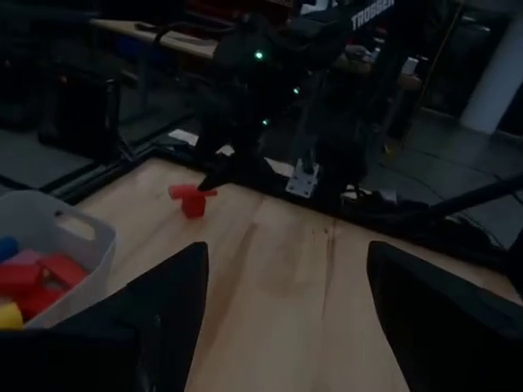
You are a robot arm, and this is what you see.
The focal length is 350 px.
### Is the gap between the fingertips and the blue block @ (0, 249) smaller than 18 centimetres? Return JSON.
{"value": false}

